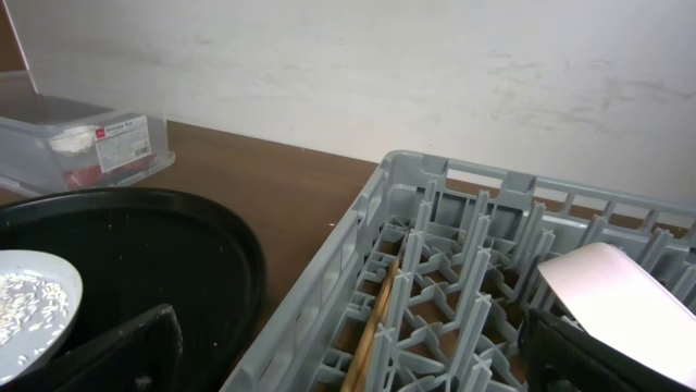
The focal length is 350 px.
My hand camera: how far up or down to the chopstick from my aim (mm)? Leave out the unit. Positive means down. -> 145
Quick check: fingertips to the chopstick, along the approach axis, how far (mm)? Leave out the unit. -> 107
How far across, left or right, is the chopstick from the jaws (mm)? Leave out the unit. Positive means right. -> 10
